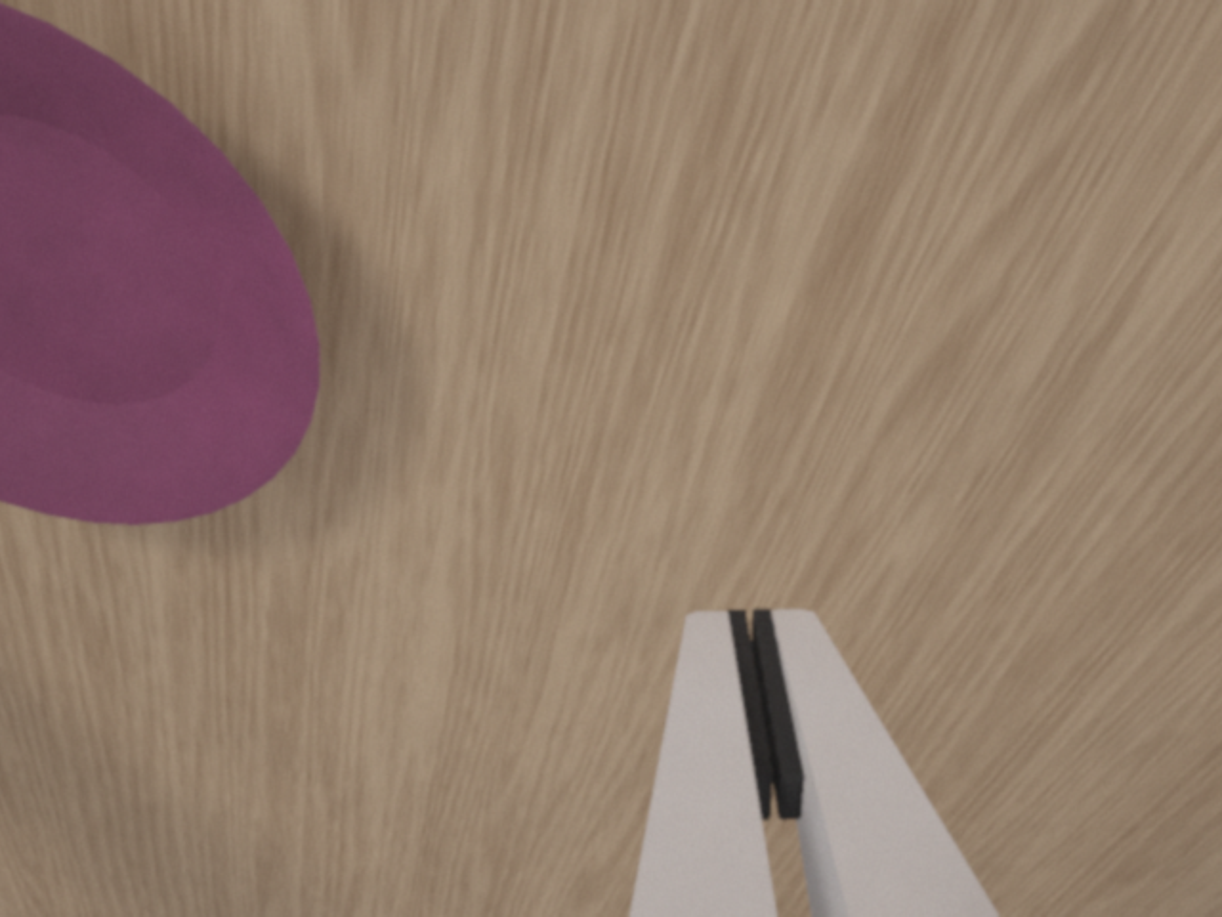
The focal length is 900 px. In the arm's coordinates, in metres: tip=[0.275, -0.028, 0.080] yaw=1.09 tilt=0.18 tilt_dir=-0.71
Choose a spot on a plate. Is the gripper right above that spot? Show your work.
Plate: at (60, 276)
Going straight down, the gripper lands at: (711, 121)
Error right in the picture ≈ -0.190 m
Error up in the picture ≈ -0.040 m
Picture right, in the arm's axes = (cos(yaw), sin(yaw)) = (cos(1.09), sin(1.09)) = (0.462, 0.887)
Picture up, in the arm's axes = (-sin(yaw), cos(yaw)) = (-0.887, 0.462)
Move = error right × picture right + error up × picture up = -0.190 × (0.462, 0.887) + (-0.040) × (-0.887, 0.462) = (-0.052, -0.187) m
Target = tip + move = (0.275, -0.028) + (-0.052, -0.187) = (0.223, -0.215) m
Length of the move = √((-0.052)² + (-0.187)²) = 0.194 m
Lined up (within 0.02 m)? 0.194 ≥ 0.02, so no
